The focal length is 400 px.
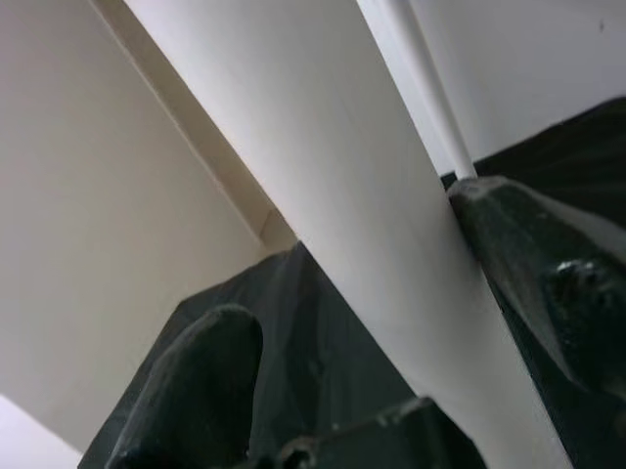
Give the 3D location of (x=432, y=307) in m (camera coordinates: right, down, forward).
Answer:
(0.026, 0.016, 0.089)

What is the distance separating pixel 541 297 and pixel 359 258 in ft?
0.111

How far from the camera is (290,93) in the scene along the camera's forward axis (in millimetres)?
69

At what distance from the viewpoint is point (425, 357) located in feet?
0.312

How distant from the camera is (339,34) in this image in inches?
2.72

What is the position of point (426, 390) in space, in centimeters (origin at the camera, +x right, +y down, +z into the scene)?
(2.8, 4.0, 10.1)

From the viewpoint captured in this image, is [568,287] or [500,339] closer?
[568,287]

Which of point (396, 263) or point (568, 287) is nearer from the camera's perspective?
point (568, 287)

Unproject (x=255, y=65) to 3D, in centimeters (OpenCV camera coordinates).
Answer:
(-1.0, -2.8, 6.7)

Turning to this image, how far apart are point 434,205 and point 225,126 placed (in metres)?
0.045

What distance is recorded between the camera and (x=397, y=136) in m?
0.079

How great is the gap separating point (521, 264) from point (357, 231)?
3.0cm

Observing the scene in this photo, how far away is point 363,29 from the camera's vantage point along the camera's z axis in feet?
0.243

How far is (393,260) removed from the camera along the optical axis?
83 millimetres

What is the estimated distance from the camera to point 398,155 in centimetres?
7.9

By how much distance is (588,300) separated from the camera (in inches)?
2.27

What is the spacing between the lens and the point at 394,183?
0.079m

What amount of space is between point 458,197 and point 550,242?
2.7cm

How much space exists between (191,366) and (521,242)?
6.2cm

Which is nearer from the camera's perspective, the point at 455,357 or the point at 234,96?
the point at 234,96

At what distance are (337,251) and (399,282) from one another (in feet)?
0.049
